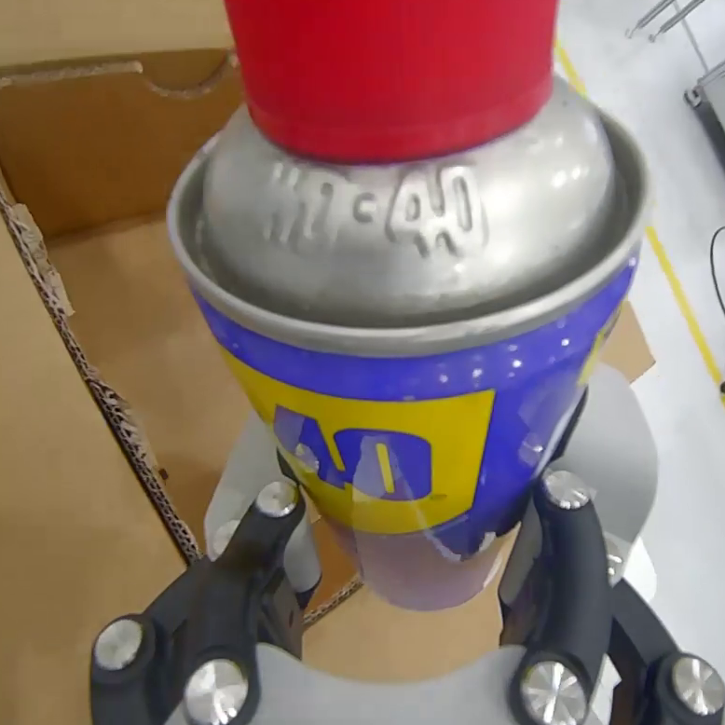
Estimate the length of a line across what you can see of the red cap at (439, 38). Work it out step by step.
Physical size ≈ 3.6 cm
Edges: (234, 38), (554, 38)
Apparent size = 554 − 234 = 320 px
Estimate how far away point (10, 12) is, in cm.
18.6
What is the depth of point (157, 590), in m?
0.181
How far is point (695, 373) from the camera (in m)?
1.976
